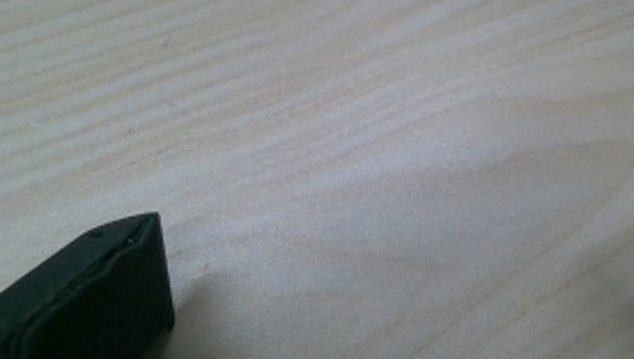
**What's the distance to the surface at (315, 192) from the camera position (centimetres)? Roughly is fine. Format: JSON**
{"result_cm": 11}

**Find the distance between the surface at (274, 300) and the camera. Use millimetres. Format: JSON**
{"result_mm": 99}

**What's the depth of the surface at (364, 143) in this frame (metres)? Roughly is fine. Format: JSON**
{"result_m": 0.11}

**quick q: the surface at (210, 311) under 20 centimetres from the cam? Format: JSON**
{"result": true}

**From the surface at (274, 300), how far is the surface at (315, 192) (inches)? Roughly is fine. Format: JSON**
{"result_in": 1}

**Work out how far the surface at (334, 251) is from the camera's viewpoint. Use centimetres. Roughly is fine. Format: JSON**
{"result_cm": 10}

